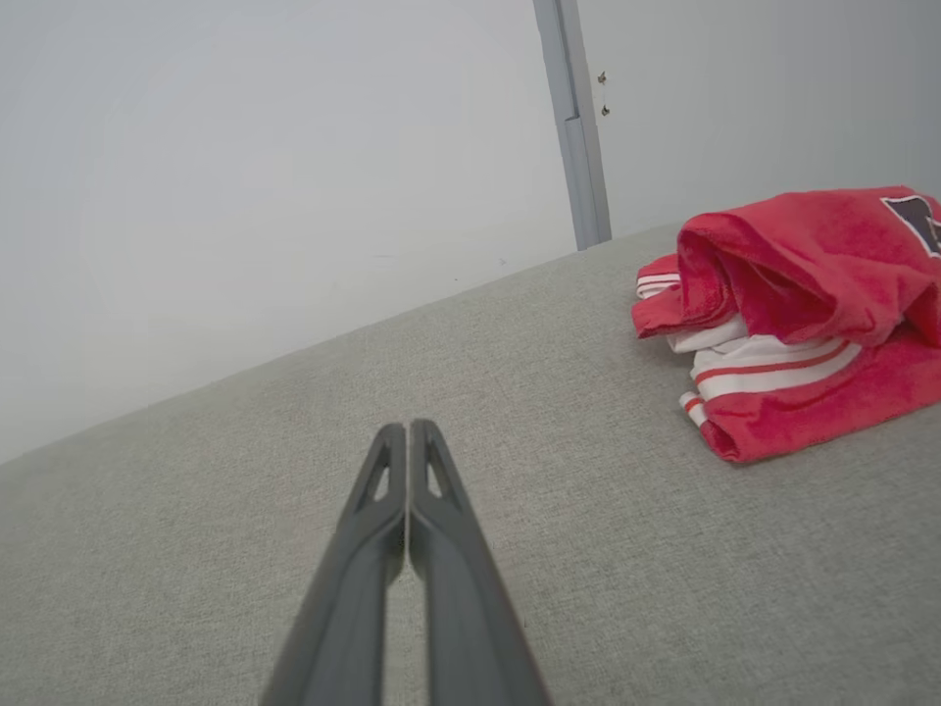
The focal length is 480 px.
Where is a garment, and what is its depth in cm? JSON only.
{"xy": [866, 295], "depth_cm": 18.5}
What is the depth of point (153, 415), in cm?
49.2
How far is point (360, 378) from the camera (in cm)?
39.0
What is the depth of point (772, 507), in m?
0.20
